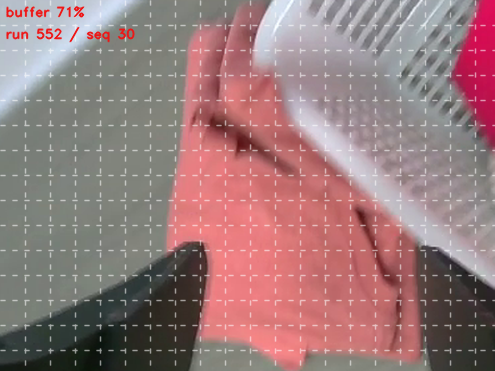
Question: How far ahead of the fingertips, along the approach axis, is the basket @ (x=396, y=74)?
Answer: Roughly 20.0 centimetres.

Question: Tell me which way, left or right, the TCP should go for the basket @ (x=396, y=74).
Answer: Right.

